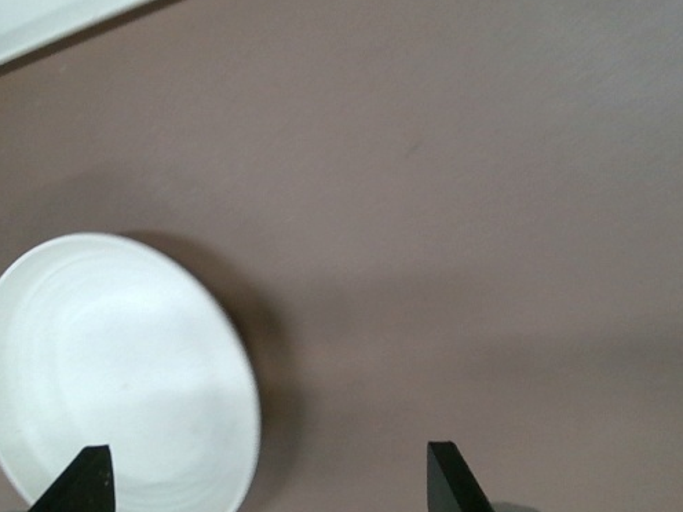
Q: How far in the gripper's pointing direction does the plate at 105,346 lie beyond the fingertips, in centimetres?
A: 16.2 centimetres
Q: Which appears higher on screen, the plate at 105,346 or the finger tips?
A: the plate at 105,346
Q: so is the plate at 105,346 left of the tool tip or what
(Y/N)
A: Y
